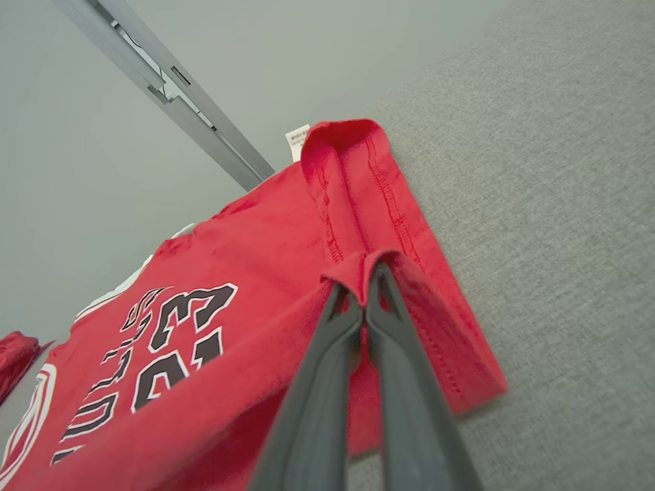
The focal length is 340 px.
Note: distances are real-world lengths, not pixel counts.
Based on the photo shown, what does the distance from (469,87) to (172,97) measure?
0.53m

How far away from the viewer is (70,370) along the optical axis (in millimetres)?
324

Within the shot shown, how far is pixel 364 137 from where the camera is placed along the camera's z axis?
27.3 centimetres

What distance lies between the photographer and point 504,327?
12.7 centimetres

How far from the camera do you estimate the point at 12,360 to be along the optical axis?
463mm

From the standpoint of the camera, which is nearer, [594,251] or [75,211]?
[594,251]

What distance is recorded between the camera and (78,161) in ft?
2.10

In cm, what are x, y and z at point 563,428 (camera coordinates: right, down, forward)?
(7.5, 5.8, 10.0)

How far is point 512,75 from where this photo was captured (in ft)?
0.75

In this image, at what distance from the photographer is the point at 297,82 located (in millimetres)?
607

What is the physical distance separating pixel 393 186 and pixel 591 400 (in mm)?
147

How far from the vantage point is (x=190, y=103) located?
1.997ft

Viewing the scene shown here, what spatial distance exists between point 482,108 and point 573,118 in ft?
0.20

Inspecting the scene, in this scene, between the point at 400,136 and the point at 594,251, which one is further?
the point at 400,136

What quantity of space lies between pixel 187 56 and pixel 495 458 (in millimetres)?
661

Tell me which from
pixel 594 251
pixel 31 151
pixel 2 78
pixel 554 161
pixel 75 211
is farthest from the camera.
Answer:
pixel 75 211

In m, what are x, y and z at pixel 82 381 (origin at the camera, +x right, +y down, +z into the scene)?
(-0.208, 0.116, 0.294)

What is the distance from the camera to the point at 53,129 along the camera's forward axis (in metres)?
0.60

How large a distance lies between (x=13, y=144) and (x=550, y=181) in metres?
0.81

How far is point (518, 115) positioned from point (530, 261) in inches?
4.30

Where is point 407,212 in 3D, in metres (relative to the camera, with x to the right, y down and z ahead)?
(0.045, -0.019, 0.188)

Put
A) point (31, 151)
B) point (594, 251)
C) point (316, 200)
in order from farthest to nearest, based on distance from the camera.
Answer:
point (31, 151) → point (316, 200) → point (594, 251)

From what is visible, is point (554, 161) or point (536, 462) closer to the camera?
point (536, 462)
